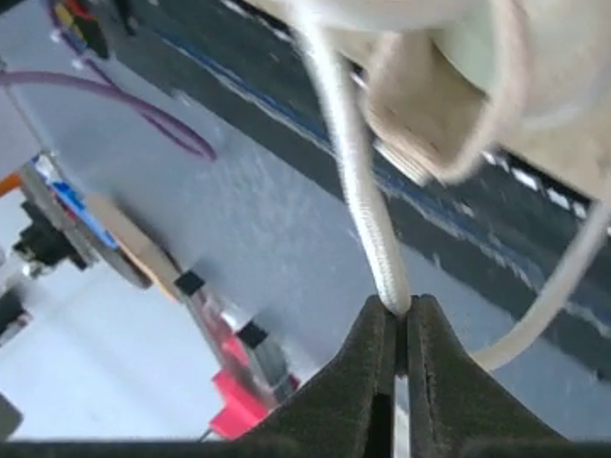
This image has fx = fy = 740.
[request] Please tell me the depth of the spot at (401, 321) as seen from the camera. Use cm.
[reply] It's about 12.5 cm away.
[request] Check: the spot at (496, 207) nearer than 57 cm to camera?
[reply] yep
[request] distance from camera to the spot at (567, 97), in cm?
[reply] It's about 16.4 cm away.
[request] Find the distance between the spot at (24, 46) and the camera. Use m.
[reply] 0.744 m or so.
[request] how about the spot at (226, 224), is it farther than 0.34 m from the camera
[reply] yep
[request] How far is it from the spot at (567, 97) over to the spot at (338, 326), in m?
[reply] My estimate is 0.487 m.
